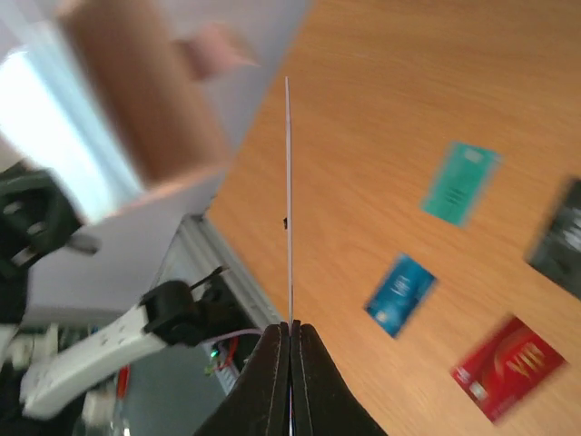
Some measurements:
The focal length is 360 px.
[request] Check whether the distance from the camera to the surface at (x=429, y=267) is below 70 centimetres. (Y/N)
[reply] Y
[request] The surface at (x=332, y=69) and the surface at (x=413, y=171): distance?
[reply] approximately 25.0 centimetres
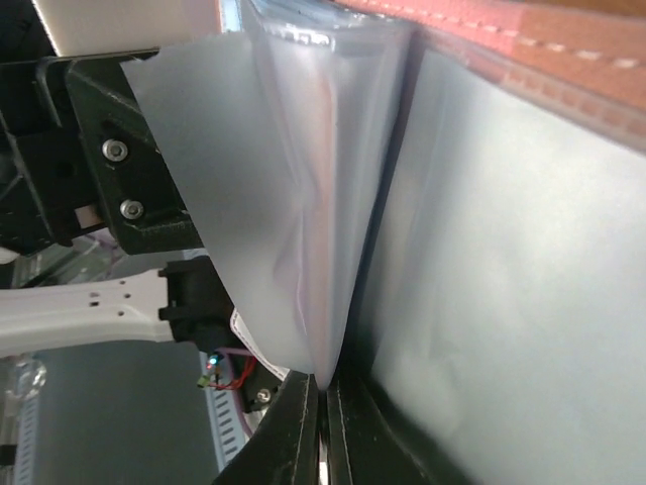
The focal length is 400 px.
[request] Check whether the distance from the camera to the surface at (x=121, y=243) is below 5.9 centimetres. (Y/N)
[reply] N
[request] The surface at (x=348, y=250) and the surface at (x=229, y=465): distance?
[reply] approximately 4.6 centimetres
